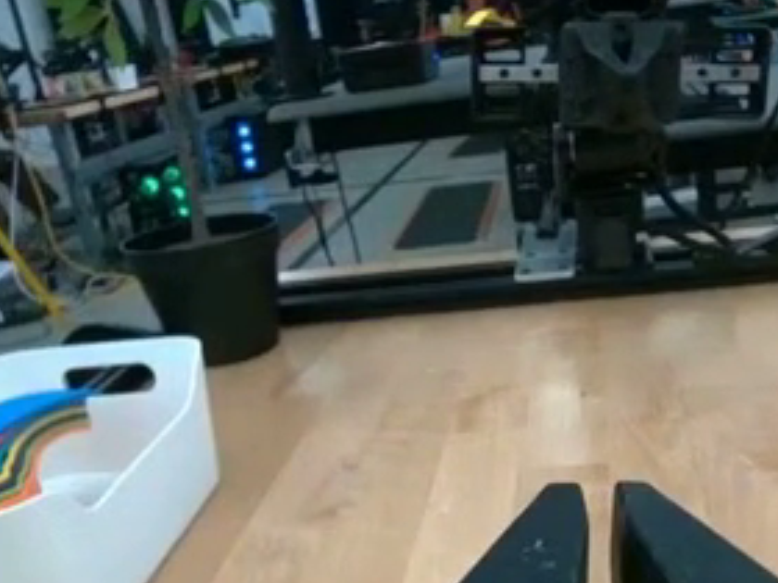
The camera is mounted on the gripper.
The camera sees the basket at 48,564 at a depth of thirty-six centimetres.
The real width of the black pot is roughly ten centimetres.
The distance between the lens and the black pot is sixty-eight centimetres.
